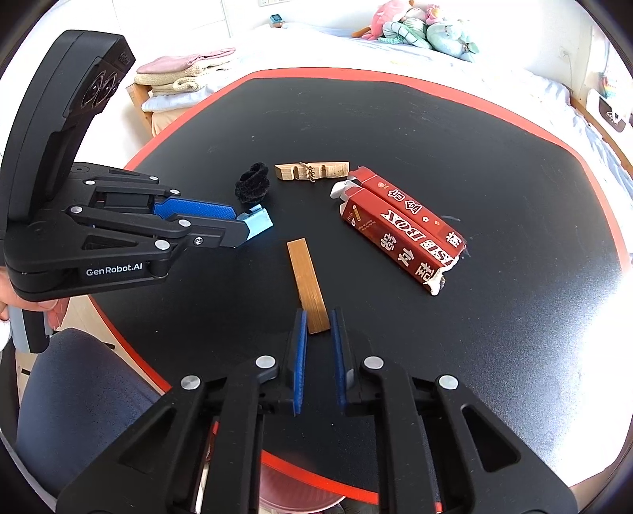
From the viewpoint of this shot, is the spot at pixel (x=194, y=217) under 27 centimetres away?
Yes.
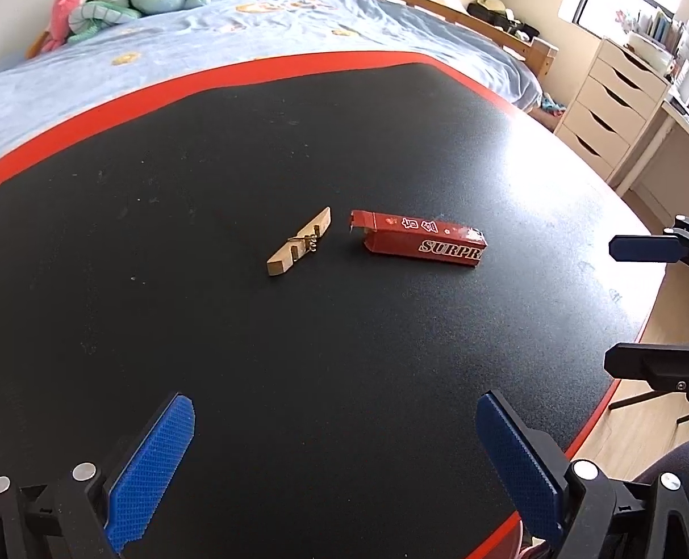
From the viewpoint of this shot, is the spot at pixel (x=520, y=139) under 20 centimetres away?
No.
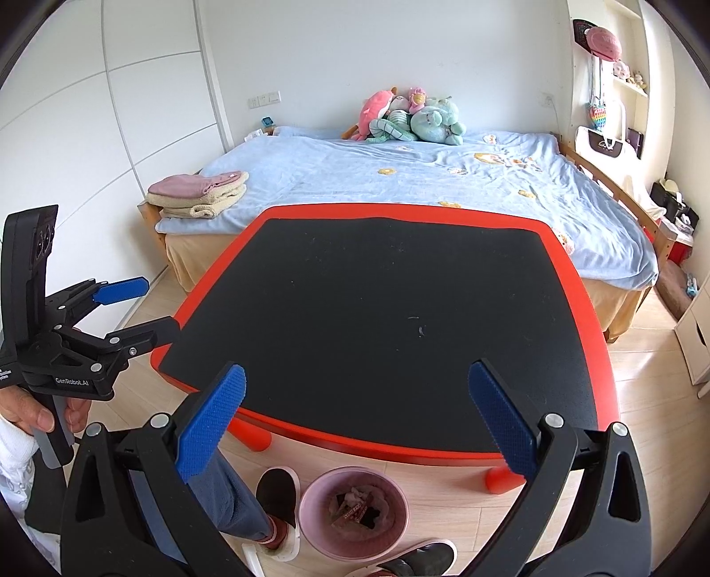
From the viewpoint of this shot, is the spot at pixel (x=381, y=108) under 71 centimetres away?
No.
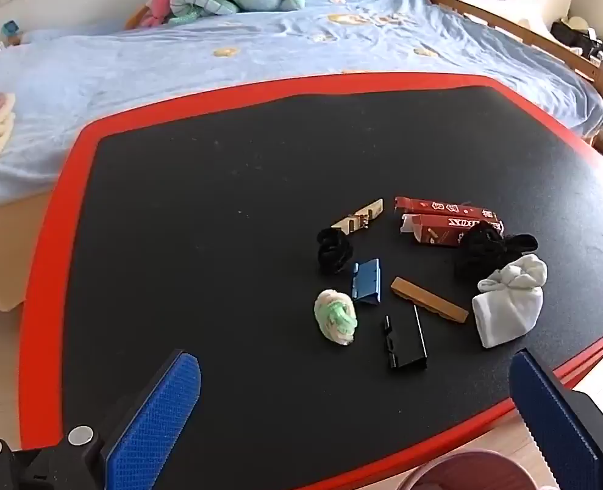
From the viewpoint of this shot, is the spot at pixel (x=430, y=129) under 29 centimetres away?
No.
